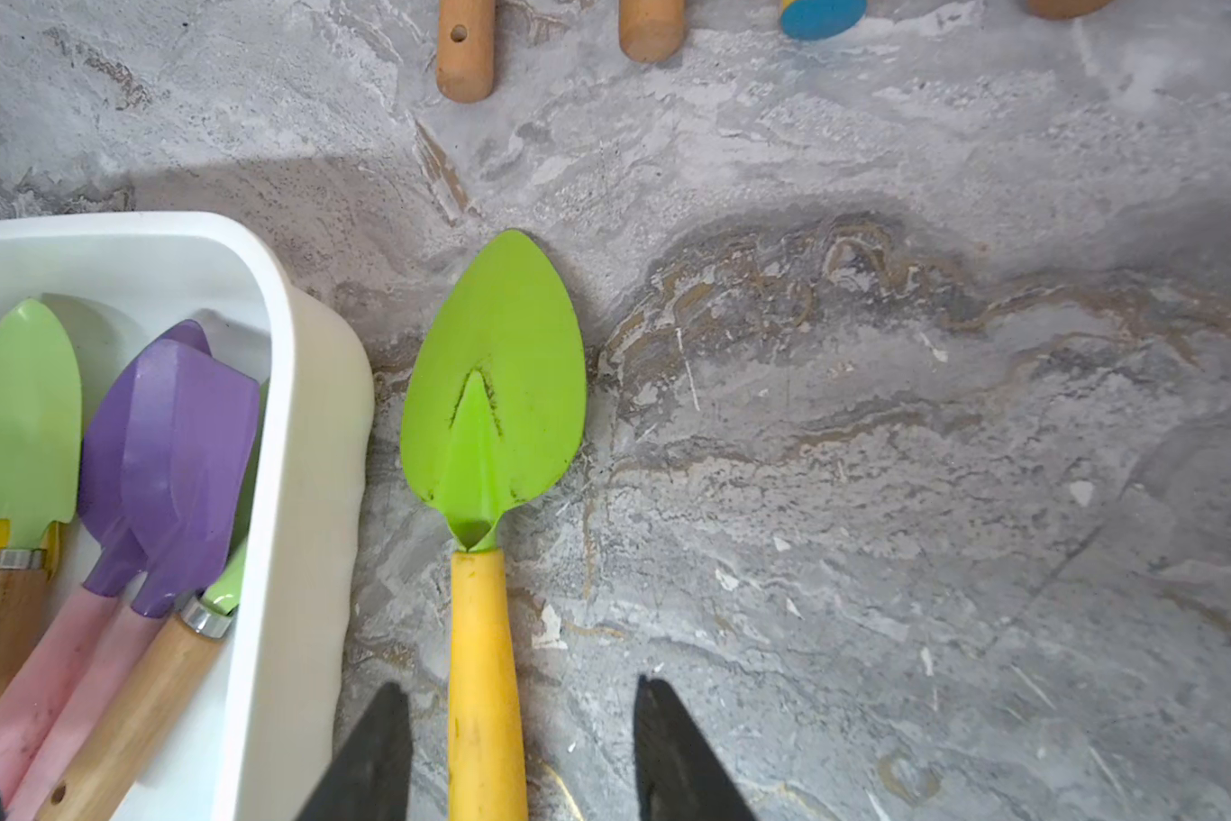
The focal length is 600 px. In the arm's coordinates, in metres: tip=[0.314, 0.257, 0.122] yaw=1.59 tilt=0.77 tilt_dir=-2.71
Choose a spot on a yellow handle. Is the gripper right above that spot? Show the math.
Yellow handle: pixel (487, 764)
Going straight down, the gripper lands at: (653, 621)
Error right in the picture ≈ -0.046 m
Error up in the picture ≈ -0.036 m
Picture right, in the arm's axes = (cos(yaw), sin(yaw)) = (cos(1.59), sin(1.59)) = (-0.019, 1.000)
Picture up, in the arm's axes = (-sin(yaw), cos(yaw)) = (-1.000, -0.019)
Move = error right · picture right + error up · picture up = -0.046 · (-0.019, 1.000) + (-0.036) · (-1.000, -0.019) = (0.037, -0.045) m
Target = tip + move = (0.314, 0.257) + (0.037, -0.045) = (0.351, 0.212) m
Distance to move = √(0.037² + (-0.045)²) = 0.058 m
Lined up (within 0.02 m)? 0.058 ≥ 0.02, so no
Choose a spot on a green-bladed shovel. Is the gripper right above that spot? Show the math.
Green-bladed shovel: pixel (494, 415)
Going straight down, the gripper lands at: (653, 621)
Error right in the picture ≈ -0.046 m
Error up in the picture ≈ 0.061 m
Picture right, in the arm's axes = (cos(yaw), sin(yaw)) = (cos(1.59), sin(1.59)) = (-0.019, 1.000)
Picture up, in the arm's axes = (-sin(yaw), cos(yaw)) = (-1.000, -0.019)
Move = error right · picture right + error up · picture up = -0.046 · (-0.019, 1.000) + 0.061 · (-1.000, -0.019) = (-0.060, -0.047) m
Target = tip + move = (0.314, 0.257) + (-0.060, -0.047) = (0.254, 0.210) m
Distance to move = √((-0.060)² + (-0.047)²) = 0.076 m
Lined up (within 0.02 m)? 0.076 ≥ 0.02, so no
